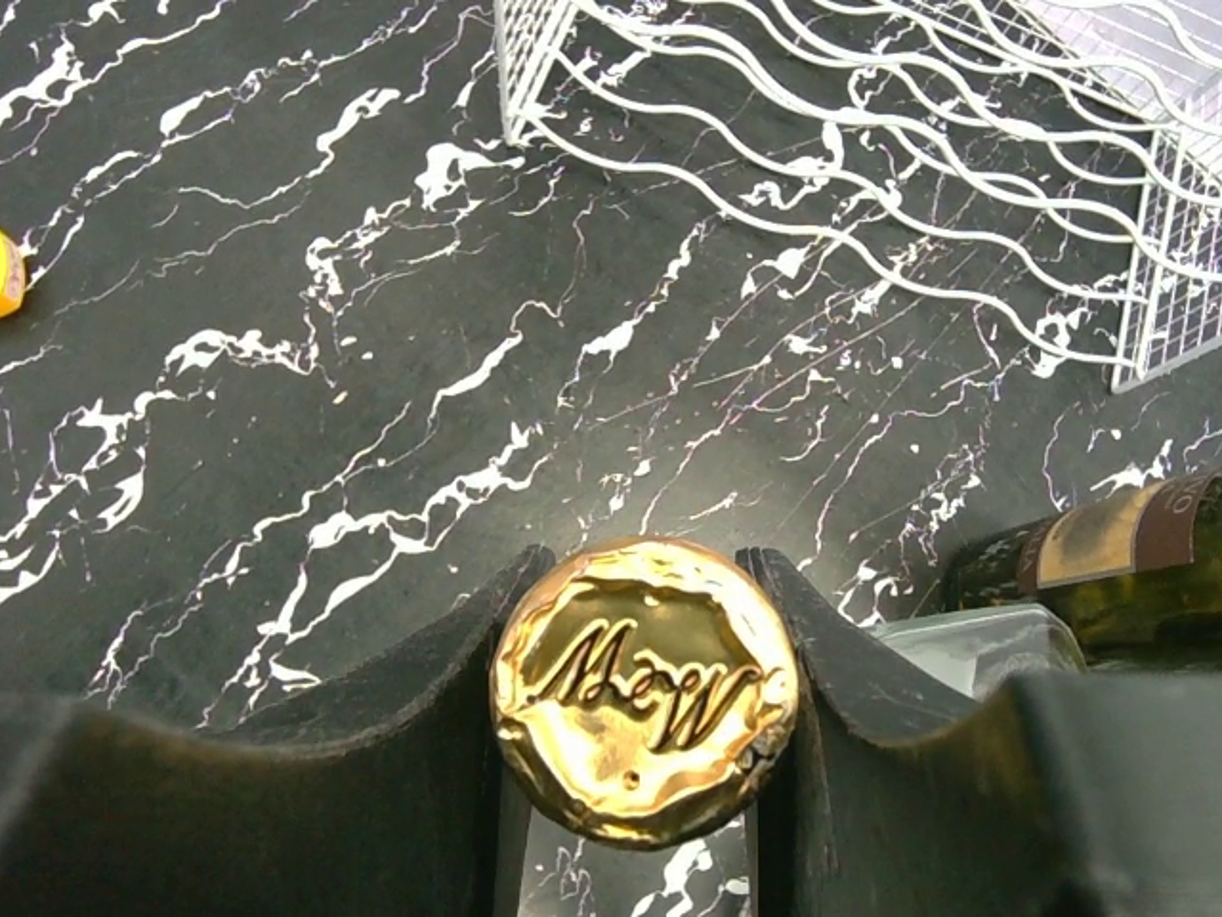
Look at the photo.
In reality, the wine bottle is three centimetres wide.
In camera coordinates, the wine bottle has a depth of nine centimetres.
